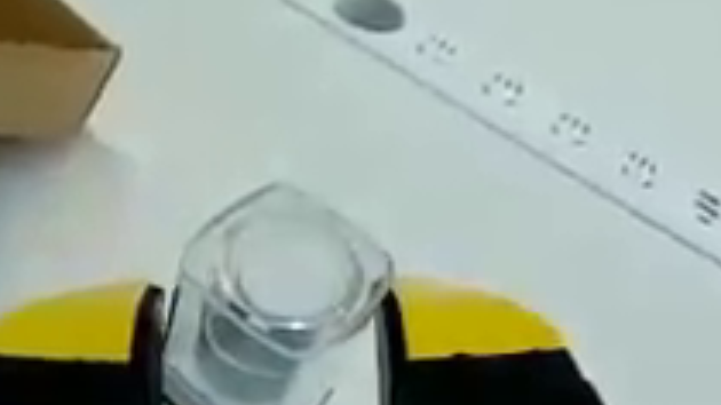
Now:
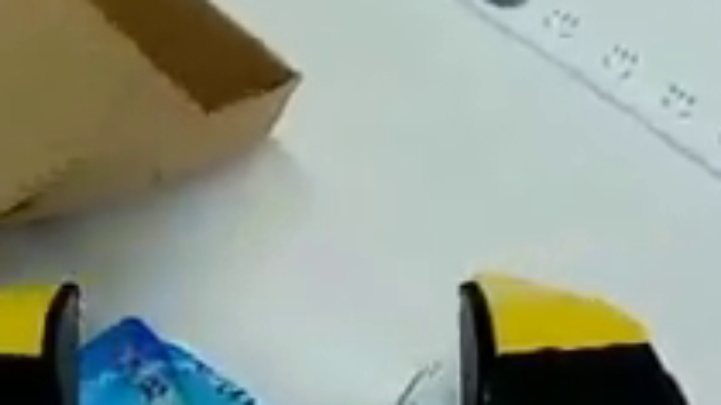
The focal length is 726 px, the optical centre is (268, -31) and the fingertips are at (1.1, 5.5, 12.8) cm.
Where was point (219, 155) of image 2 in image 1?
[32, 136]
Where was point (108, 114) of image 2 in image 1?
out of view
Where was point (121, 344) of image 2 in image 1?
out of view
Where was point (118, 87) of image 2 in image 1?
out of view
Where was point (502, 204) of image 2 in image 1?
[364, 209]
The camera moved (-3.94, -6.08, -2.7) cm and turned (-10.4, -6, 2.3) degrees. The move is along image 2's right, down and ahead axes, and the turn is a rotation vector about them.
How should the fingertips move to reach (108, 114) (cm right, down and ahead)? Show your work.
In image 1: out of view, so can't triangulate
Depth by eye ≈ 27.3 cm
Right of the camera ≈ -6.2 cm
Down from the camera ≈ 5.6 cm
From the fingertips = (right, down, depth) − fingertips = (-6.2, 5.6, 27.3) − (1.1, 5.5, 12.8) = (-7.3, 0.1, 14.5) cm
Would the fingertips close on that exact spot? no
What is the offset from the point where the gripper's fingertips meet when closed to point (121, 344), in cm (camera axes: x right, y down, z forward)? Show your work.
In image 1: out of view, so can't triangulate
Depth by eye ≈ 20.5 cm
Right of the camera ≈ -4.6 cm
Down from the camera ≈ 11.9 cm
From the fingertips = (right, down, depth) − fingertips = (-4.6, 11.9, 20.5) − (1.1, 5.5, 12.8) = (-5.7, 6.4, 7.7) cm
Would the fingertips close on that exact spot? no
